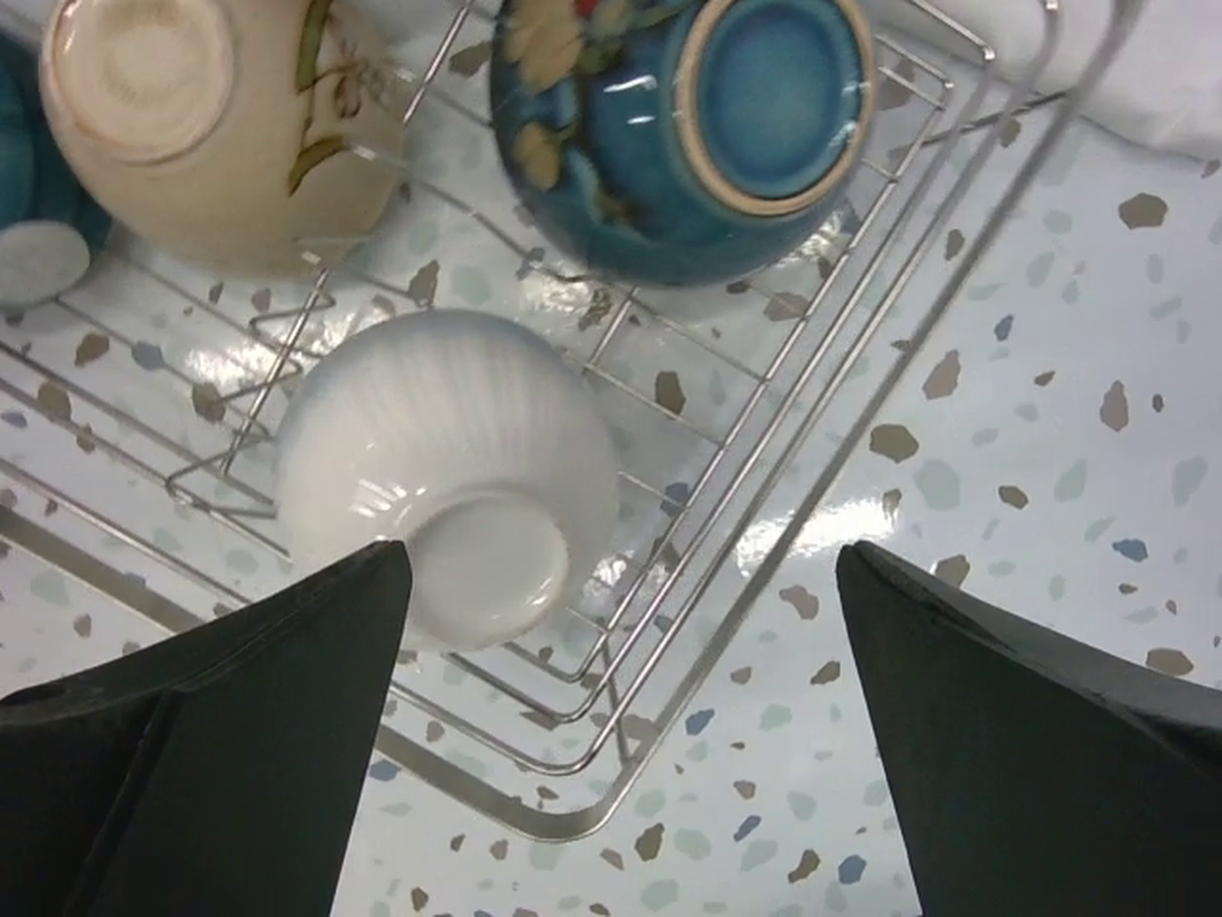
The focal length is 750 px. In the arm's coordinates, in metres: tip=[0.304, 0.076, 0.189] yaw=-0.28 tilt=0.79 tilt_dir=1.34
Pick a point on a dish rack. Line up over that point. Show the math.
Dish rack: at (537, 730)
Going straight down, the gripper lands at: (640, 476)
Gap right in the image: about -0.047 m
Gap up in the image: about -0.120 m
Image right, in the arm's axes = (cos(yaw), sin(yaw)) = (cos(-0.28), sin(-0.28)) = (0.961, -0.276)
Image up, in the arm's axes = (-sin(yaw), cos(yaw)) = (0.276, 0.961)
Move = gap right * image right + gap up * image up = -0.047 * (0.961, -0.276) + (-0.120) * (0.276, 0.961) = (-0.078, -0.102) m
Goal = tip + move = (0.304, 0.076) + (-0.078, -0.102) = (0.226, -0.026) m
Length of the move = sqrt((-0.078)^2 + (-0.102)^2) = 0.128 m
Lined up to begin with (within 0.02 m)? 0.128 >= 0.02, so no
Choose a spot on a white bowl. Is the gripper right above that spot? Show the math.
White bowl: at (443, 434)
Going straight down, the gripper lands at: (640, 476)
Gap right in the image: about -0.052 m
Gap up in the image: about 0.022 m
Image right, in the arm's axes = (cos(yaw), sin(yaw)) = (cos(-0.28), sin(-0.28)) = (0.961, -0.276)
Image up, in the arm's axes = (-sin(yaw), cos(yaw)) = (0.276, 0.961)
Move = gap right * image right + gap up * image up = -0.052 * (0.961, -0.276) + 0.022 * (0.276, 0.961) = (-0.044, 0.035) m
Goal = tip + move = (0.304, 0.076) + (-0.044, 0.035) = (0.260, 0.111) m
Length of the move = sqrt((-0.044)^2 + 0.035^2) = 0.056 m
Lined up (within 0.02 m)? 0.056 >= 0.02, so no
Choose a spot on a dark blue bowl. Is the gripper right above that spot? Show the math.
Dark blue bowl: at (680, 138)
Going straight down, the gripper lands at: (640, 476)
Gap right in the image: about 0.013 m
Gap up in the image: about 0.097 m
Image right, in the arm's axes = (cos(yaw), sin(yaw)) = (cos(-0.28), sin(-0.28)) = (0.961, -0.276)
Image up, in the arm's axes = (-sin(yaw), cos(yaw)) = (0.276, 0.961)
Move = gap right * image right + gap up * image up = 0.013 * (0.961, -0.276) + 0.097 * (0.276, 0.961) = (0.039, 0.090) m
Goal = tip + move = (0.304, 0.076) + (0.039, 0.090) = (0.343, 0.166) m
Length of the move = sqrt(0.039^2 + 0.090^2) = 0.098 m
Lined up (within 0.02 m)? 0.098 >= 0.02, so no
